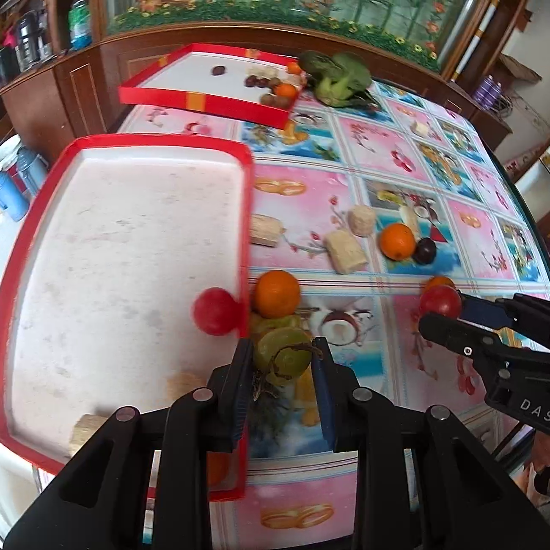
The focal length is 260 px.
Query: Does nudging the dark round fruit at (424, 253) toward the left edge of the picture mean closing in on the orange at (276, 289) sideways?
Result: Yes.
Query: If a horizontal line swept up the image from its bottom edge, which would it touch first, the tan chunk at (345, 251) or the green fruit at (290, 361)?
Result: The green fruit.
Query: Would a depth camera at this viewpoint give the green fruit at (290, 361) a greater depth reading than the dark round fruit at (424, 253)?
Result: No.
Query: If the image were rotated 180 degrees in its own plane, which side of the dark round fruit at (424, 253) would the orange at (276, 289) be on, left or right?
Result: Right.
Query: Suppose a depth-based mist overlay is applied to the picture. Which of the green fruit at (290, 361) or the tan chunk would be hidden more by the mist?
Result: The tan chunk.
